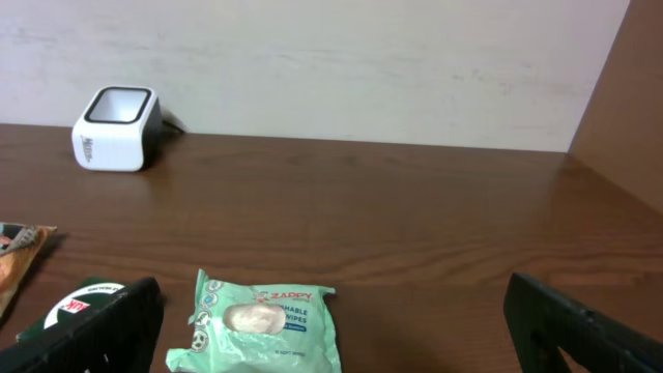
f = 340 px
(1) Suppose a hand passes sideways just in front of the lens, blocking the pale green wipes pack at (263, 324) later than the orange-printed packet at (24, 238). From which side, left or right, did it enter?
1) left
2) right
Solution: 1
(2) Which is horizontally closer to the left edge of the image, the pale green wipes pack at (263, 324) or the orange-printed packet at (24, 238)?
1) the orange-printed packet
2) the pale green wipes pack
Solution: 1
